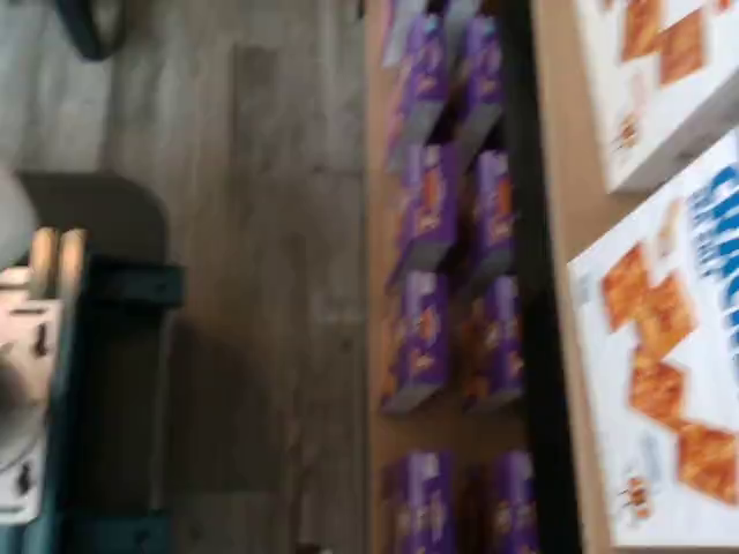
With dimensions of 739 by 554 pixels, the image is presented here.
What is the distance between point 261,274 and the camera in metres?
1.123

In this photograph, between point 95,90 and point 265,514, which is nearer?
point 265,514

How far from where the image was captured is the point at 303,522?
3.291 ft

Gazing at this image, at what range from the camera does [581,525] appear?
13.44 inches

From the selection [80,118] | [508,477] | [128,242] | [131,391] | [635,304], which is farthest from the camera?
[80,118]

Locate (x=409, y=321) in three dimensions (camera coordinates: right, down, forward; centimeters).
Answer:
(3.6, 3.9, 84.3)

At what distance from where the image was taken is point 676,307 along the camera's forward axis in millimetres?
280

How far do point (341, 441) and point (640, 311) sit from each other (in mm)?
798

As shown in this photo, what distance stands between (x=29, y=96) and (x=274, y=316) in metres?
0.552

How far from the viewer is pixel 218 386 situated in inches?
41.30

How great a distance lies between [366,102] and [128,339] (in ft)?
2.237

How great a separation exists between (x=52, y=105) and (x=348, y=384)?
0.674 m

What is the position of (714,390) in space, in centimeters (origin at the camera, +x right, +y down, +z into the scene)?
(12.3, 3.7, 25.8)

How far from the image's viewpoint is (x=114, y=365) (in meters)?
0.706

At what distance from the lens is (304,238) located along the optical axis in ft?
3.798

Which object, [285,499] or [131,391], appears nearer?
[131,391]

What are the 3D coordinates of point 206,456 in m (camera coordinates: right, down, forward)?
(-0.251, 0.241, 1.011)

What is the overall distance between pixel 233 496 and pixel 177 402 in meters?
0.161

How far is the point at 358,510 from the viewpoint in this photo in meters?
1.022

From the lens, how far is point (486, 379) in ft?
2.980

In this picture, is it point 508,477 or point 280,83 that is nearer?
point 508,477

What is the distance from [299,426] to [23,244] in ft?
2.025

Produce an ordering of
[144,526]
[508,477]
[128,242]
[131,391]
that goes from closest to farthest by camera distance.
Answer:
[144,526]
[131,391]
[128,242]
[508,477]
